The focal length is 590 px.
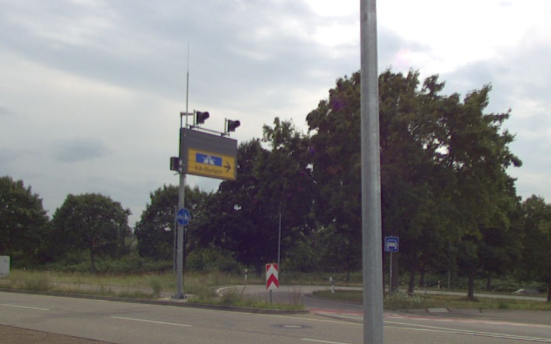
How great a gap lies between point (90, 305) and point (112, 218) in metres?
57.9

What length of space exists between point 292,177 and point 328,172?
186 inches

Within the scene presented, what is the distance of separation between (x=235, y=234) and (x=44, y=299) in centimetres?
3423

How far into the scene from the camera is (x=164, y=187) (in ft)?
251

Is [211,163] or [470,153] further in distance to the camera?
[470,153]

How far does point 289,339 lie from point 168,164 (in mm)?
10791

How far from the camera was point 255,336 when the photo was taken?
11.4 m

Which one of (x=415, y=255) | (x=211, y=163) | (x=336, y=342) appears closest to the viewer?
(x=336, y=342)

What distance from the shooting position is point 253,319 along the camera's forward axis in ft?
51.7

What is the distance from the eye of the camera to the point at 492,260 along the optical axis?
56946 millimetres

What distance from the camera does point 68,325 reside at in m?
13.2

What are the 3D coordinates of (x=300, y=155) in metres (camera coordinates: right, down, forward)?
(1.42, -0.88, 34.23)

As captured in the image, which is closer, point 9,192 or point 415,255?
point 415,255

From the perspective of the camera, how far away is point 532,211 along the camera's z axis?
63.3 meters

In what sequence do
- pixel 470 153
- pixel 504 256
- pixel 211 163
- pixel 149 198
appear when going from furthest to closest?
1. pixel 149 198
2. pixel 504 256
3. pixel 470 153
4. pixel 211 163

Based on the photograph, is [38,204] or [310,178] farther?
[38,204]

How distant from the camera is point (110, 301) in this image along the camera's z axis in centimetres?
2115

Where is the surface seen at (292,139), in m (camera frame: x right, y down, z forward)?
(0.90, -1.71, 33.31)

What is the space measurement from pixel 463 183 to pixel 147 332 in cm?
2462

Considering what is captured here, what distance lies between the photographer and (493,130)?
28.2m

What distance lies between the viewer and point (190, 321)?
14634 millimetres

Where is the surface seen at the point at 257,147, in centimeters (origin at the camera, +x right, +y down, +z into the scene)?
(-106, -130, 3334)

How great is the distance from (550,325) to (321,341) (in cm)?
1024
